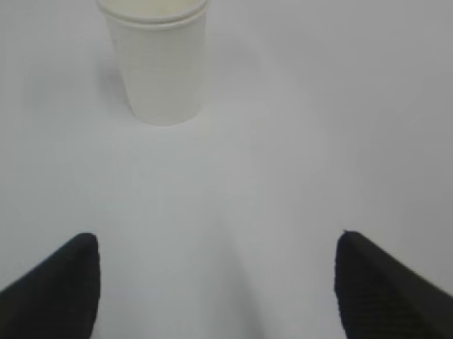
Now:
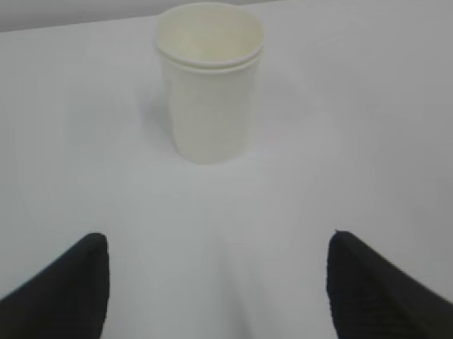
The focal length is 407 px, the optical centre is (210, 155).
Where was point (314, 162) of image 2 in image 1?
[271, 119]
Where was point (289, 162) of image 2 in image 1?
[245, 121]
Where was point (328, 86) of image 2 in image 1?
[284, 46]
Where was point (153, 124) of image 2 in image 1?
[108, 91]
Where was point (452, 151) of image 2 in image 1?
[403, 101]
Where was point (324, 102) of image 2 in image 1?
[281, 61]
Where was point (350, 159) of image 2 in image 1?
[305, 114]
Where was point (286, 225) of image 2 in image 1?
[243, 179]
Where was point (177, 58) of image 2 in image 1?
[121, 14]
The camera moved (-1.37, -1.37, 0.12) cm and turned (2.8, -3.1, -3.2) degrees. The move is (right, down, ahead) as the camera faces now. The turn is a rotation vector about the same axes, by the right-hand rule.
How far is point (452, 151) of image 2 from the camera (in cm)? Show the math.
Same point in image 1: (403, 101)
Lens distortion: small
Without the rotation = (403, 101) rotated by (-2.8, 3.1, 3.2) degrees = (432, 132)
Disparity in x = 432 − 452 = -20 px
Pixels from centre = 432 − 210 = 222 px
Depth = (focal length × move right − pixels from centre × move ahead) / disparity = (407 × (-1.37) − 222 × 0.12) / (-20) = (-557.59 − 26.64) / (-20) = -584.23 / (-20) = 29.2 cm
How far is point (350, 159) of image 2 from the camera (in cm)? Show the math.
Same point in image 1: (305, 114)
Lens distortion: small
Without the rotation = (305, 114) rotated by (-2.8, 3.1, 3.2) degrees = (330, 140)
Disparity in x = 330 − 350 = -20 px
Pixels from centre = 330 − 210 = 120 px
Depth = (focal length × move right − pixels from centre × move ahead) / disparity = (407 × (-1.37) − 120 × 0.12) / (-20) = (-557.59 − 14.4) / (-20) = -571.99 / (-20) = 28.6 cm
